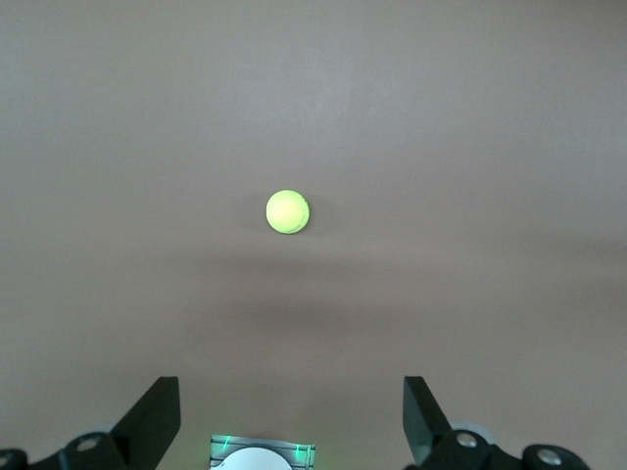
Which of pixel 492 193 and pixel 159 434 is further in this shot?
pixel 492 193

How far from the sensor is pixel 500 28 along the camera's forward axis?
548 millimetres

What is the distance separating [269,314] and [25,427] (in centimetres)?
50.1

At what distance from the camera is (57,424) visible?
27.00 inches

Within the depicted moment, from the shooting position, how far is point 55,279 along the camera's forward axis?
0.63 metres

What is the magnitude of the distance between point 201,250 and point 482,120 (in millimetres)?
485

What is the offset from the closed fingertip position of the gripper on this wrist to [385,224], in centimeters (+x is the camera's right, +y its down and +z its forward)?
(12.1, -8.6, 44.4)

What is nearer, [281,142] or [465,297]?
[281,142]

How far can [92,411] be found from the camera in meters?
0.68

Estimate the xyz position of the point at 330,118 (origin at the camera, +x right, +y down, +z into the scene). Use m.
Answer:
(0.021, -0.183, 0.576)

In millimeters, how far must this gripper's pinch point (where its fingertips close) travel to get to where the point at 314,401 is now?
555

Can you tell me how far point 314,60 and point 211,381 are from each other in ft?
1.83

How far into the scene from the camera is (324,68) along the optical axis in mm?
561

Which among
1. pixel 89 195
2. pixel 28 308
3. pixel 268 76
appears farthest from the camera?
pixel 28 308

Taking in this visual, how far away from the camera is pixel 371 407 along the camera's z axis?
2.207 feet

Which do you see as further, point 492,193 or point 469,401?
point 469,401

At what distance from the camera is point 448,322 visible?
25.19 inches

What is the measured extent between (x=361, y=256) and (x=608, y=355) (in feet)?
1.53

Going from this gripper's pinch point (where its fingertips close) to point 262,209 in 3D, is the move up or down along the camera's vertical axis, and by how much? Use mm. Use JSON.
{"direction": "up", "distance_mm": 110}

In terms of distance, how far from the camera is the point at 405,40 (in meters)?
0.55

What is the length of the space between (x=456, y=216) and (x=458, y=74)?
0.702 feet

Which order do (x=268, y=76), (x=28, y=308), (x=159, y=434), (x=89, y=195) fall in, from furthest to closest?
(x=28, y=308) → (x=89, y=195) → (x=268, y=76) → (x=159, y=434)

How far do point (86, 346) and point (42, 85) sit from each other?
42.7 centimetres

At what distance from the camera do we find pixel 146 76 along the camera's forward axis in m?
0.56

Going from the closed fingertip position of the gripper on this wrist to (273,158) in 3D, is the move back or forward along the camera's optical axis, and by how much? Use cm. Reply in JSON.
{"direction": "forward", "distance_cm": 42.4}

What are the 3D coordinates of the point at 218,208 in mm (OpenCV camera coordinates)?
(-155, -50, 605)

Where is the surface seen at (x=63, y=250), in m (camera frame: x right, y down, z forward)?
(-0.417, 0.018, 0.619)
